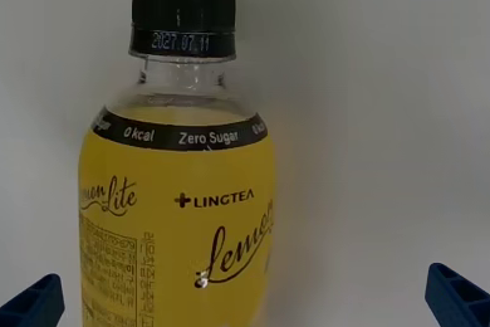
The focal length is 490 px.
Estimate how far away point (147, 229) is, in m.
0.134
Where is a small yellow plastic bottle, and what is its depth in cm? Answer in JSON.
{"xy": [180, 303], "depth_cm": 14.0}
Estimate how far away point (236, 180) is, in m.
0.137
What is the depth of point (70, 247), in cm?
23.3
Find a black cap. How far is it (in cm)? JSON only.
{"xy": [184, 18], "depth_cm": 13.7}
